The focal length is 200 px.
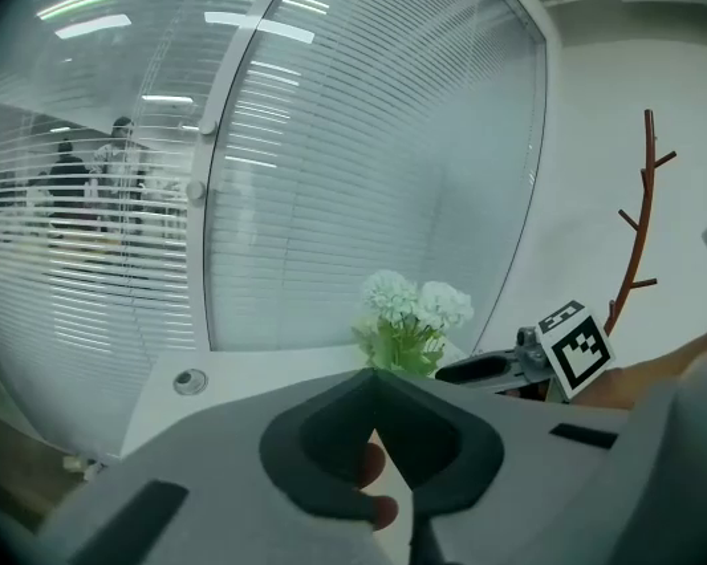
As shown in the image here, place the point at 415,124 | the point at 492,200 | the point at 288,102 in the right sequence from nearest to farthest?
the point at 288,102 → the point at 415,124 → the point at 492,200

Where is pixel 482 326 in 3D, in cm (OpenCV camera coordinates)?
(63.2, 22.9, 86.8)

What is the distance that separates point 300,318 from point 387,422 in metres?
0.399

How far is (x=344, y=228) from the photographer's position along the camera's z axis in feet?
1.379

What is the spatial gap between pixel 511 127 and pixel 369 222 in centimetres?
68.2

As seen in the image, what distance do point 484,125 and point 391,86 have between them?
1.148 feet

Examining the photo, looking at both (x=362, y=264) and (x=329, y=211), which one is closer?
(x=329, y=211)

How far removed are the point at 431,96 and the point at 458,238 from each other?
0.410 meters

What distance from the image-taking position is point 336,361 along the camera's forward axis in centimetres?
46.9

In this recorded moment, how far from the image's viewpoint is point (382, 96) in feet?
1.066

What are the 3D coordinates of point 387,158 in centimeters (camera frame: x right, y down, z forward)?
(7.2, -27.3, 38.9)

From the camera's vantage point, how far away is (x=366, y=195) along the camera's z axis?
40.8 centimetres

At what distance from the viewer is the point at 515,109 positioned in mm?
452

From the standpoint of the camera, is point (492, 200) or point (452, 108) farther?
point (492, 200)

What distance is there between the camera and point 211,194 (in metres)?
0.297

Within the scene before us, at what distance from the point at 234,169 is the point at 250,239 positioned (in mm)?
131

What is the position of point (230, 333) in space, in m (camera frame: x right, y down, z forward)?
(-0.275, 0.115, 0.411)

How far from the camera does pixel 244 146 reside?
0.287 m

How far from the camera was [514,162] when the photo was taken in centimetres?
54.4

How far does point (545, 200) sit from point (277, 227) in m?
1.043

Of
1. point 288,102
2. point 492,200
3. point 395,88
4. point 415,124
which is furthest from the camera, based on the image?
point 492,200

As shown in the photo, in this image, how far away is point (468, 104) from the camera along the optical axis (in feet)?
1.286
